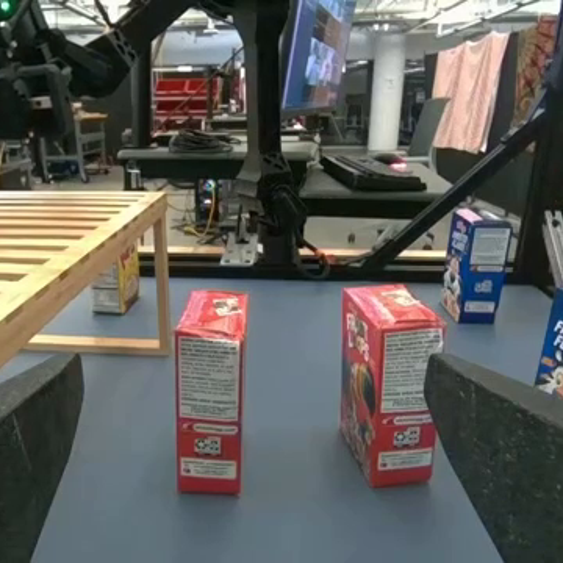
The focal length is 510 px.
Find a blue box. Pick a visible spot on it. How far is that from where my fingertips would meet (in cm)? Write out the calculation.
Where the fingertips would meet: pixel (257, 374), depth ≈ 11.0 cm
Blue box: pixel (479, 232), depth ≈ 56.0 cm
Forward = object depth - fingertip depth = 56.0 - 11.0 = 45.0 cm
Right of the fingertips ≈ 28.8 cm
Down from the fingertips ≈ -7.9 cm
Straight-line distance = √(forward² + right² + down²) = √(45.0² + 28.8² + (-7.9)²) = 54.0 cm
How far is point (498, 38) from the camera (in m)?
4.843
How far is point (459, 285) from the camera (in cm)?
58.9
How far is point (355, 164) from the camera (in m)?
1.241
